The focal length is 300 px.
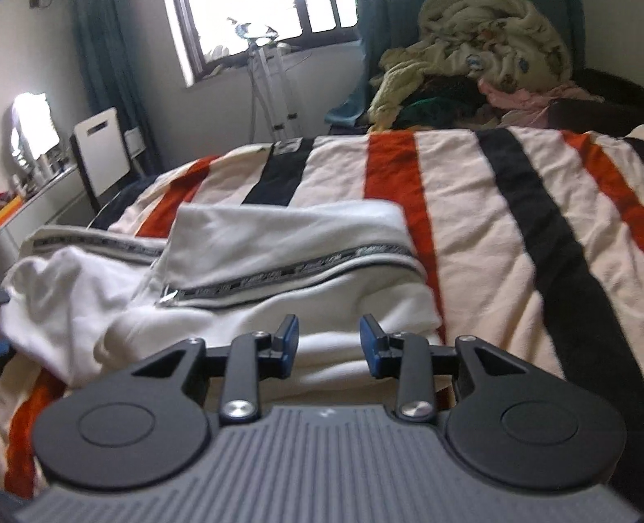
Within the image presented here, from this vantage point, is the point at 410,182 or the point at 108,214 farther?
the point at 108,214

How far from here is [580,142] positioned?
16.13 inches

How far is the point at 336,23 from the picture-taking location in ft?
4.378

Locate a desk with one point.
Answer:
(37, 200)

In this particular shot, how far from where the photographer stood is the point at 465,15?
886mm

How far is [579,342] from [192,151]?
2065mm

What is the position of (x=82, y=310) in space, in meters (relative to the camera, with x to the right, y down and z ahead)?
(-0.301, 0.063, 0.291)

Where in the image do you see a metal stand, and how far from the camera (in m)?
(265, 72), 1.338 m

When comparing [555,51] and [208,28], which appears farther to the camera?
[208,28]

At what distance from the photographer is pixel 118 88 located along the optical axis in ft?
4.560

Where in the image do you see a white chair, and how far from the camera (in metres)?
(105, 151), 1.115 metres

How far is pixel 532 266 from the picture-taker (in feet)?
0.890

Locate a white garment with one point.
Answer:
[283, 245]

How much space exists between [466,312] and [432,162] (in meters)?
0.315

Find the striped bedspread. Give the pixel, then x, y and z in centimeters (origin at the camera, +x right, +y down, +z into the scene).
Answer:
(487, 225), at (20.5, -4.4, 33.7)

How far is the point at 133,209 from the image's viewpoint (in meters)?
0.579

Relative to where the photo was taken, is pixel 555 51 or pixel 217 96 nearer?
pixel 555 51

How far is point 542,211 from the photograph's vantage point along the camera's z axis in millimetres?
332

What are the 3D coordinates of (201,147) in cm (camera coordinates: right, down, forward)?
(-77.3, -72.2, 175.3)

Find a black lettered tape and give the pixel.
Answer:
[291,274]

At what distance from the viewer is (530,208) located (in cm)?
34.2

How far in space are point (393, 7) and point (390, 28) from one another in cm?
12.6

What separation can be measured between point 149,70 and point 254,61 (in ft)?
2.554
